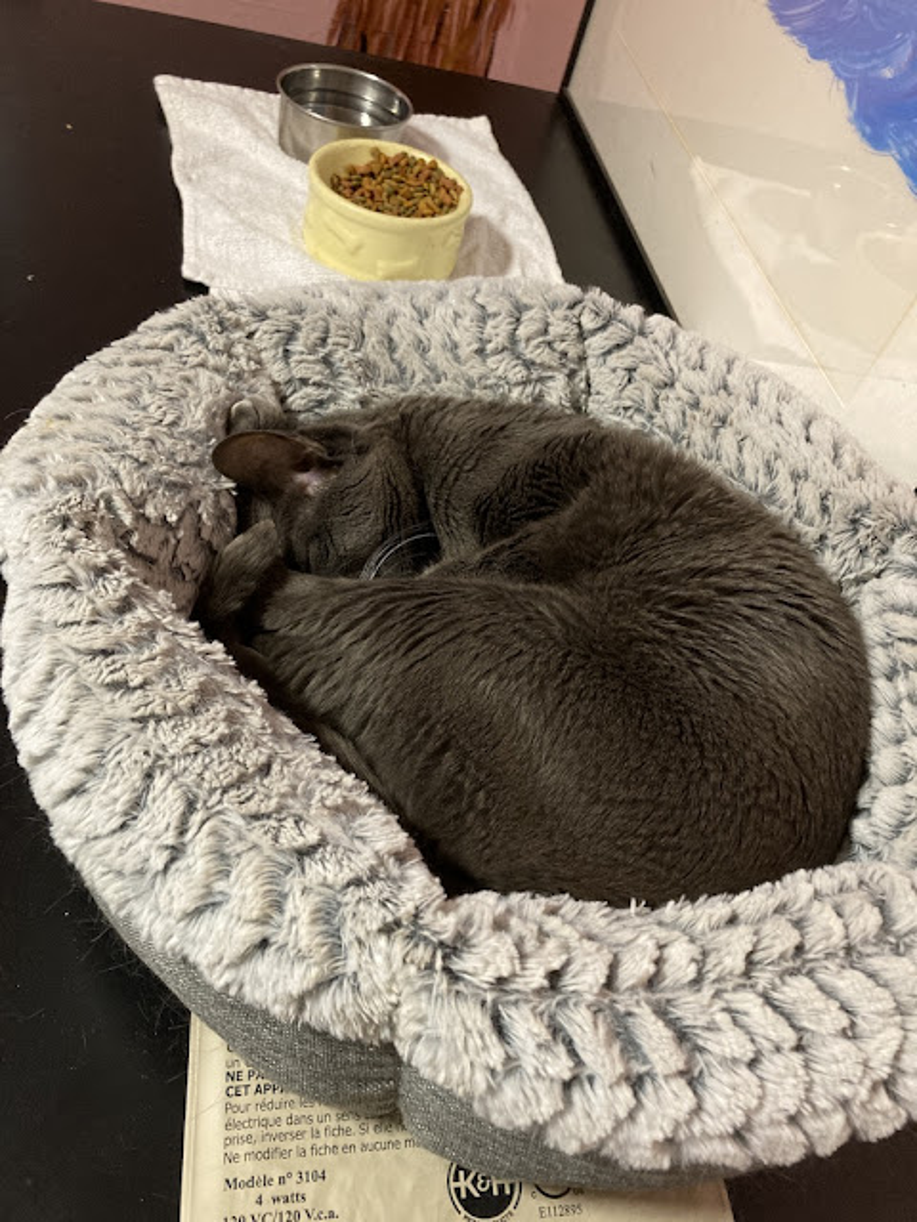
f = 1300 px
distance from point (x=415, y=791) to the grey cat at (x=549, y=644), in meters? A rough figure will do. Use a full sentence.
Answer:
Measured in 3D, the distance from point (x=415, y=791) to the grey cat at (x=549, y=644) is 0.10 meters.
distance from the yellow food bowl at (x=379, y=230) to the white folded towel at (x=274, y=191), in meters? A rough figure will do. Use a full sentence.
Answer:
Measured in 3D, the distance from the yellow food bowl at (x=379, y=230) to the white folded towel at (x=274, y=191) is 0.16 meters.
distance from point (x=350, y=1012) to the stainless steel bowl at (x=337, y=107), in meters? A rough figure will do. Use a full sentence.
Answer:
Measured in 3D, the distance from point (x=350, y=1012) to the stainless steel bowl at (x=337, y=107) is 0.84 meters.
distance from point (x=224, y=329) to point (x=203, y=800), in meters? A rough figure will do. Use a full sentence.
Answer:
Measured in 3D, the distance from point (x=224, y=329) to point (x=203, y=800) is 0.33 meters.
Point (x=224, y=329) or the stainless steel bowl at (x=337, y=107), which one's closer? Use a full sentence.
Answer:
In the depth comparison of the stainless steel bowl at (x=337, y=107) and point (x=224, y=329), the closer one is point (x=224, y=329).
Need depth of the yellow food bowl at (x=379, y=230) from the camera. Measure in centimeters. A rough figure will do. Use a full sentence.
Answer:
The yellow food bowl at (x=379, y=230) is at a depth of 94 centimeters.
